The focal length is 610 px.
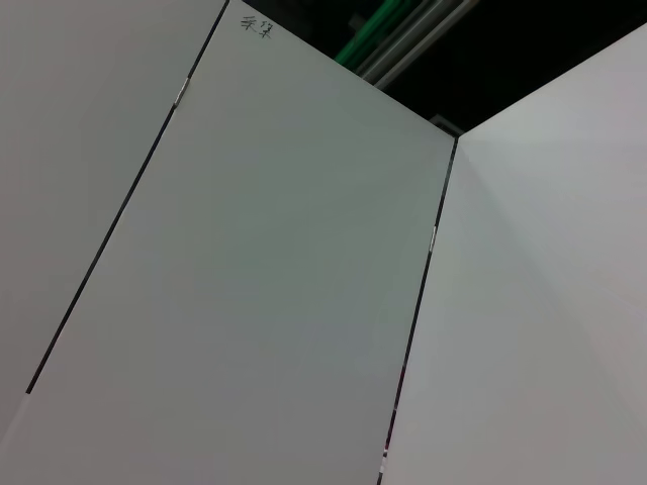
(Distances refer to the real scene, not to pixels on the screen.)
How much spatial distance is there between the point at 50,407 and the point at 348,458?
0.317 metres

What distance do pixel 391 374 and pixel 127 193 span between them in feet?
1.238

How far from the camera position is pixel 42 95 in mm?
639

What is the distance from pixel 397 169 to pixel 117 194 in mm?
383

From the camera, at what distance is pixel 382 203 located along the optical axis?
2.710ft

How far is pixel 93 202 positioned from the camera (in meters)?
0.637

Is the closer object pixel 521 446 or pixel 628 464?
pixel 628 464

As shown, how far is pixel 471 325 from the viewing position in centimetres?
71.2

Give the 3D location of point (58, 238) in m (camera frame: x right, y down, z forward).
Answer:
(-0.269, -0.005, 0.611)

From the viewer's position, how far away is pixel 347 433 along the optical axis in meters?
0.700

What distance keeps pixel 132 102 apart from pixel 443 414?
1.606 ft

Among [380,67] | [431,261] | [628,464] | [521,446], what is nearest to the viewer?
[628,464]

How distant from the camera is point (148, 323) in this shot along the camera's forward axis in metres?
0.630

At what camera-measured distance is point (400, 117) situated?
883 millimetres

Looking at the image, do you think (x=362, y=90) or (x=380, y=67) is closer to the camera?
(x=362, y=90)

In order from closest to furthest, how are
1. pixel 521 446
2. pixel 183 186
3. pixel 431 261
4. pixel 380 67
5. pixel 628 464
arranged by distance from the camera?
pixel 628 464 < pixel 521 446 < pixel 183 186 < pixel 431 261 < pixel 380 67

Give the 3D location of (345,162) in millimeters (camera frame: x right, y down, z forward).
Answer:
(20, -109, 812)

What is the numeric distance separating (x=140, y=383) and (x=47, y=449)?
0.319 ft

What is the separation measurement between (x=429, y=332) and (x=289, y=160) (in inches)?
11.03

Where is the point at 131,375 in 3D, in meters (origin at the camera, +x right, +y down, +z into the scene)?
(-0.196, 0.130, 0.608)

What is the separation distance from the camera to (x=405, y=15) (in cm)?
200.6

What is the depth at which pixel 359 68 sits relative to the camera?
86.17 inches

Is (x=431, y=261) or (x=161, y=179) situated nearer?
(x=161, y=179)
